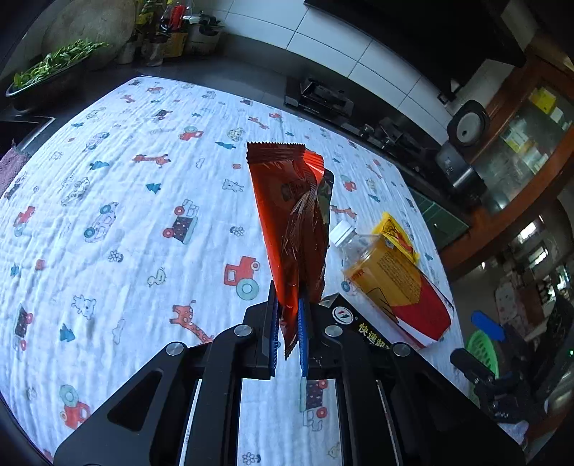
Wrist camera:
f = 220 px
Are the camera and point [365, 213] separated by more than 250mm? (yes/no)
yes

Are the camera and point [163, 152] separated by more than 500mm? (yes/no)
no

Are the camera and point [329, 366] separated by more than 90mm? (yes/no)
no

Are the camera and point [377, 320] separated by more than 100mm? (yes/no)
yes

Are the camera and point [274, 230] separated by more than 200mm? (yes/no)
no

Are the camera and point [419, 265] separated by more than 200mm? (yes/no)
yes

